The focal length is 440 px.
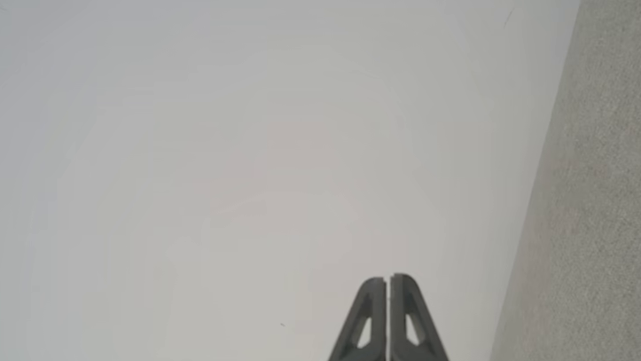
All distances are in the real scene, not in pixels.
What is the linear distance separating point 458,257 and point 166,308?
45.4 cm

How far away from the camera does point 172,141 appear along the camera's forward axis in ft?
1.96

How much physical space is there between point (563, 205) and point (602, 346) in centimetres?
11.2

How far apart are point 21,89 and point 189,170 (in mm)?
209

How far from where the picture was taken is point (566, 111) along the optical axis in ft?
1.07

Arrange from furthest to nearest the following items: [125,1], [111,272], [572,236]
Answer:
1. [111,272]
2. [125,1]
3. [572,236]

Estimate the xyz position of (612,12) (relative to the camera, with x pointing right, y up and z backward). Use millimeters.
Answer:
(187, 109, -262)

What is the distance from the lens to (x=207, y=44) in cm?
54.7

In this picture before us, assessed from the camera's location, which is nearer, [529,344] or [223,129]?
[529,344]

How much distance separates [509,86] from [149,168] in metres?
0.49

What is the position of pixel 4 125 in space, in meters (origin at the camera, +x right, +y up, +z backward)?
(-0.386, 0.066, -0.583)

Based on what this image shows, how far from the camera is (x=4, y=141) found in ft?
1.94

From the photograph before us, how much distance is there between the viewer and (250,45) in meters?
0.55

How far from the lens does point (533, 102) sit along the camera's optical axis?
1.793 ft

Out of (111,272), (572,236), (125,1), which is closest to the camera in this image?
(572,236)

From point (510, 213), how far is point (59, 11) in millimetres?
624

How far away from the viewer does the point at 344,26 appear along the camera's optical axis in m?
0.54

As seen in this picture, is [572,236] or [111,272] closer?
[572,236]

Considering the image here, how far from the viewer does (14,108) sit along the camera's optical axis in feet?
1.89

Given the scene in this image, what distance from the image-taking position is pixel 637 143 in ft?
0.70

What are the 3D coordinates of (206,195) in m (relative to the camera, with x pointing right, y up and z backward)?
(-0.155, -0.022, -0.621)

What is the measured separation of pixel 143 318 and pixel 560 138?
63.8 centimetres

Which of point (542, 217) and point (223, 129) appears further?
point (223, 129)
